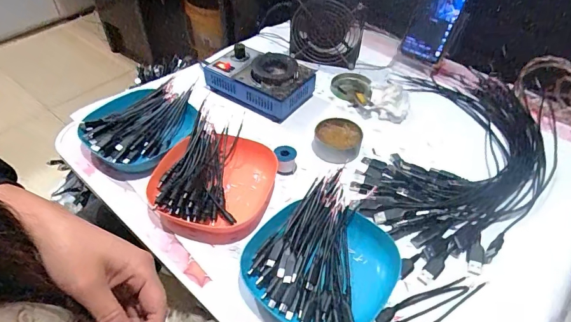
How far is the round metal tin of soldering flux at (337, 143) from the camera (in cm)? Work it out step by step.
Edges: (312, 140), (362, 140)
Real size ~ 6.8 cm
Size in pixels = 362 - 312 = 50 px
Focal length ~ 390 px
Distance = focal length * real size / size in pixels = 390 * 6.8 / 50 = 53.0 cm
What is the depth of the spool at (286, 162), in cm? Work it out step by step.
Edges: (285, 145), (285, 175)
Real size ~ 3.9 cm
Size in pixels = 175 - 145 = 30 px
Distance = focal length * real size / size in pixels = 390 * 3.9 / 30 = 50.7 cm
